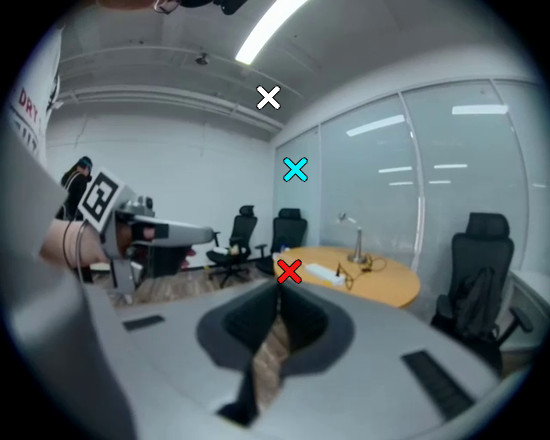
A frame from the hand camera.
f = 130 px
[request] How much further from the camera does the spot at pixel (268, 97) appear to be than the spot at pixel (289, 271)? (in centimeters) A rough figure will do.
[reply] 127 centimetres
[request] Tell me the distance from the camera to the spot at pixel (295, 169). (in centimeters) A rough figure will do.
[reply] 202 centimetres
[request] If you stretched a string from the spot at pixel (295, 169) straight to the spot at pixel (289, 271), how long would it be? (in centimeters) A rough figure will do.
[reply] 171 centimetres
